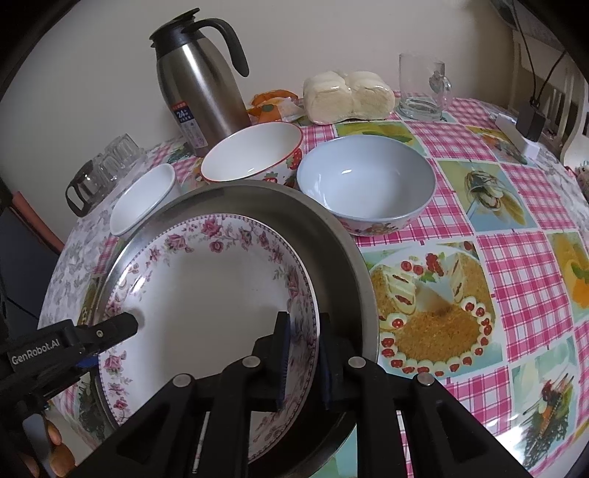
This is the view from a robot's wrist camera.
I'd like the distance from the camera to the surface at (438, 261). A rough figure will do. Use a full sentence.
The range from the camera to the surface at (438, 261) is 7 inches.
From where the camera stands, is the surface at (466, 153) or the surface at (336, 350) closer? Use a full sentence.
Comparing how far the surface at (466, 153) and the surface at (336, 350) are from the camera, the nearer is the surface at (336, 350).
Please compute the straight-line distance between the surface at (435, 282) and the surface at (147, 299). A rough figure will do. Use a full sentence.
The 3D distance between the surface at (435, 282) and the surface at (147, 299) comes to 9 inches.
